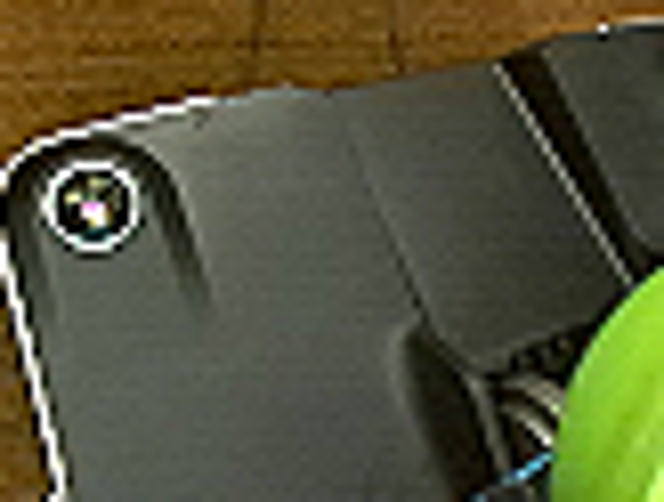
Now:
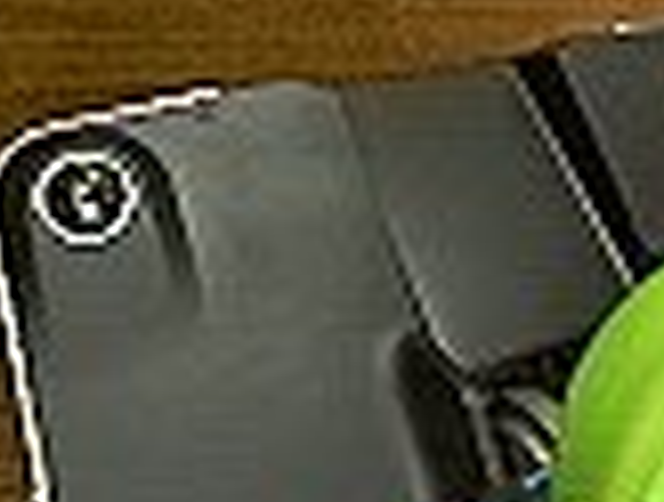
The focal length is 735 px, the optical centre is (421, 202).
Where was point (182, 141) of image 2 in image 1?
[182, 148]
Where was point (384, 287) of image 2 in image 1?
[386, 284]
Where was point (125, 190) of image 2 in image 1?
[132, 197]
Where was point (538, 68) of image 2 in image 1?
[524, 69]
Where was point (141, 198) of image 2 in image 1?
[149, 205]
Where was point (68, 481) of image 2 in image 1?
[86, 480]
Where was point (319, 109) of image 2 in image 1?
[313, 112]
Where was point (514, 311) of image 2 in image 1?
[512, 305]
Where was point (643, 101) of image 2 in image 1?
[628, 99]
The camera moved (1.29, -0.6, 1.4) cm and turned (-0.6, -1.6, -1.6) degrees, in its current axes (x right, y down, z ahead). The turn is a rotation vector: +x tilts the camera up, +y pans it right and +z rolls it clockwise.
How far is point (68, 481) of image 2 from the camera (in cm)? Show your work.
Same point in image 1: (86, 480)
Lens distortion: small
Without the rotation = (86, 480) rotated by (0.6, 1.6, 1.6) degrees = (104, 459)
Parallax in x = 104 − 68 = 36 px
Pixels from centre = 104 − 421 = -317 px
Depth = (focal length × move right − pixels from centre × move ahead) ÷ parallax = (735 × 1.29 − (-317) × 1.4) ÷ 36 = (948.15 − (-443.8)) ÷ 36 = 1391.95 ÷ 36 = 38.7 cm
